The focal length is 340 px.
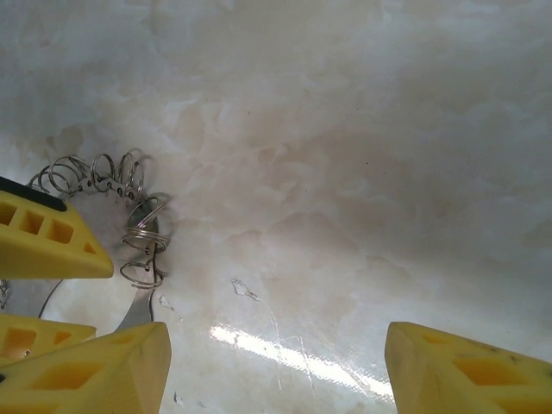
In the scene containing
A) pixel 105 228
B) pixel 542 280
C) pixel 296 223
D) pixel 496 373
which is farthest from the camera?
pixel 105 228

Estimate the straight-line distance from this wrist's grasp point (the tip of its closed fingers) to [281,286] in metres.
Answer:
0.068

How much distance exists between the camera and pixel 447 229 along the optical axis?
13.2 centimetres

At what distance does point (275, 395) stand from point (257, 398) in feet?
0.035

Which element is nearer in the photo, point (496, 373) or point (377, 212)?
point (496, 373)

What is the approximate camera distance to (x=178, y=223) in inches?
7.37

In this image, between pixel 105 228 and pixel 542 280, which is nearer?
pixel 542 280

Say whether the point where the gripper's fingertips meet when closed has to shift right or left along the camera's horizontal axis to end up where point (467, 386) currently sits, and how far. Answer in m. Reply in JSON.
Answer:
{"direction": "right", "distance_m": 0.033}

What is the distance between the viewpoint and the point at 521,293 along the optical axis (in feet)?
0.399

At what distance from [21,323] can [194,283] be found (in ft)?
0.251

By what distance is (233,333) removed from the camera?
17.3 centimetres

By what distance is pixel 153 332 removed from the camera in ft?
0.271

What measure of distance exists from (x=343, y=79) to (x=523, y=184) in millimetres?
81

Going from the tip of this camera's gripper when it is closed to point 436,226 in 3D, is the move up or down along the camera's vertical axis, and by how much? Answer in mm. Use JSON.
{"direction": "up", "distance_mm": 29}

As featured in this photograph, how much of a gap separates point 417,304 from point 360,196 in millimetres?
49

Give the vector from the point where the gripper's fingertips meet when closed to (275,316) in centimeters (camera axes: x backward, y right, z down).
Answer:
(-7.0, -0.1, 1.5)

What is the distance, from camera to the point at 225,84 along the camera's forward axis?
0.174 meters

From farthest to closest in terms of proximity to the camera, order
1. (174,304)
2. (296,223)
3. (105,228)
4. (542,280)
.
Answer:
(105,228) → (174,304) → (296,223) → (542,280)

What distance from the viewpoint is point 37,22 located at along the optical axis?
240mm

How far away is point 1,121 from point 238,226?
0.228 m

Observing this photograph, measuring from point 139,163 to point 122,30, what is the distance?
83 mm

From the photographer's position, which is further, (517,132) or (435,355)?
(517,132)

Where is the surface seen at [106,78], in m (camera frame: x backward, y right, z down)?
(-0.211, -0.106, -0.083)

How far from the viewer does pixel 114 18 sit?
0.681 ft

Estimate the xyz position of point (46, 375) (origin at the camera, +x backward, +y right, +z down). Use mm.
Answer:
(-67, -46, 33)

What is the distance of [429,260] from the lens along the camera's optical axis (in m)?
0.134

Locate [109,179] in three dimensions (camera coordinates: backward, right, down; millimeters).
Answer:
(-210, -104, -19)
